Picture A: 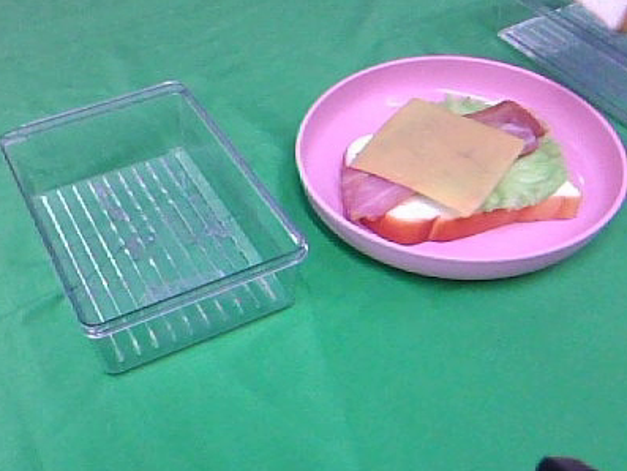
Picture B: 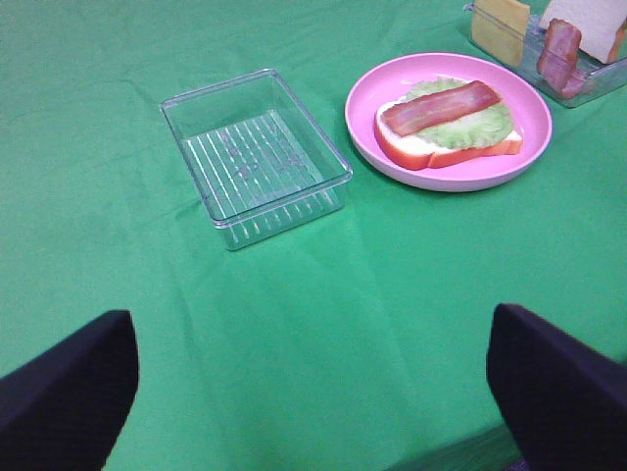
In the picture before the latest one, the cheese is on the right.
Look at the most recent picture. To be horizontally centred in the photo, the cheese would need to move left.
